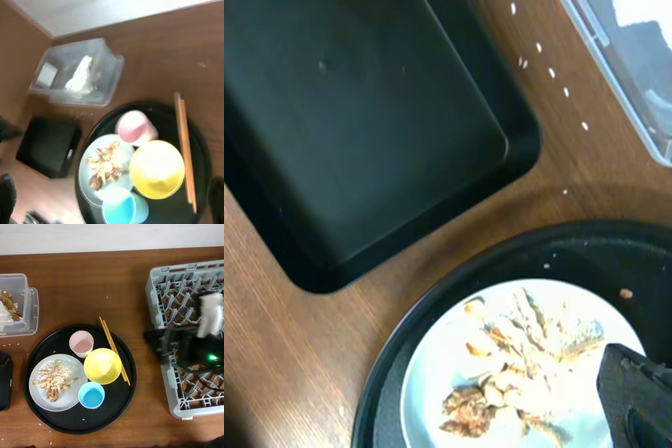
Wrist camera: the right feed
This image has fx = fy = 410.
By how much, and which way, is the shallow black tray at pixel <330, 125> off to the side of the gripper?
left: 2.1 inches
Along the approach axis only, how far from the fingertips to the shallow black tray at pixel <330, 125>?
approx. 8.6 inches
In the camera on the hand, the shallow black tray at pixel <330, 125> is how much up or down from the gripper center line?
up: 0.4 inches
